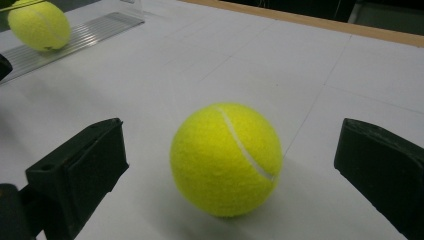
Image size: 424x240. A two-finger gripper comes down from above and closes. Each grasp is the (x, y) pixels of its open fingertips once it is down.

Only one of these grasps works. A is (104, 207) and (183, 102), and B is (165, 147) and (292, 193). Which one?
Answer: B

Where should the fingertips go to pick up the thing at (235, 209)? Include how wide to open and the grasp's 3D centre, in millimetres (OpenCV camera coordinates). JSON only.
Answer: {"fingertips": [[155, 163], [298, 167]], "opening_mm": 83, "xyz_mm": [8, 27, 126]}

